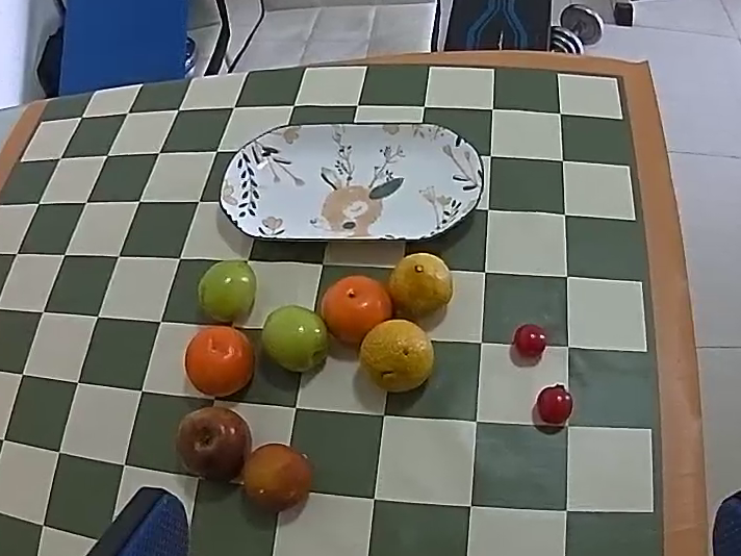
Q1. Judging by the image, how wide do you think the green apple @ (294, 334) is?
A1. Around 5.8 cm, I'd say.

